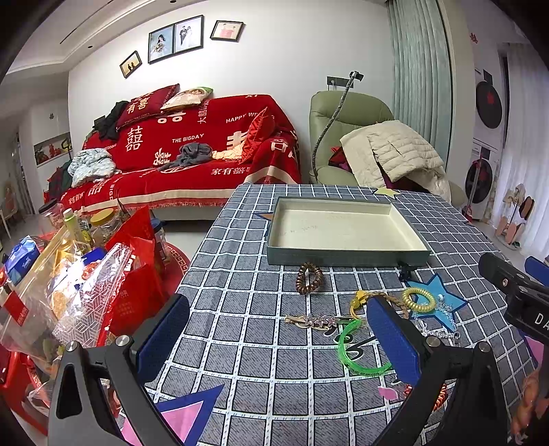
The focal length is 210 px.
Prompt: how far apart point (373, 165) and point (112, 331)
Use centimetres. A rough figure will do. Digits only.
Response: 106

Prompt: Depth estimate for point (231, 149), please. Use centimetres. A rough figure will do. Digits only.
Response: 156

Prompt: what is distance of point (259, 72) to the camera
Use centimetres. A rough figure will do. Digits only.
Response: 155

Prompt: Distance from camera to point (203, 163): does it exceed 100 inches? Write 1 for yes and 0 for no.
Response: 0

